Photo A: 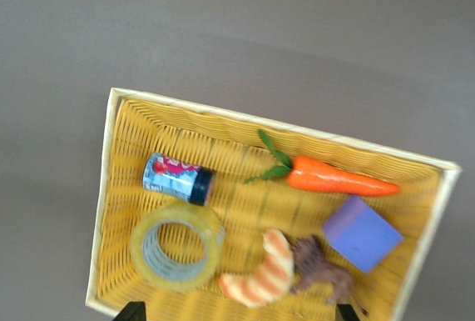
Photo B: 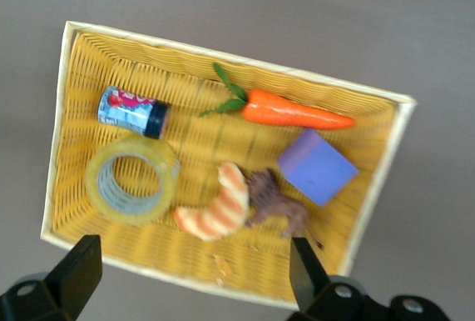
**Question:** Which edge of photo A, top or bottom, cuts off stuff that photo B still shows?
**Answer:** bottom

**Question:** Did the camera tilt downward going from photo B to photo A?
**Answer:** no

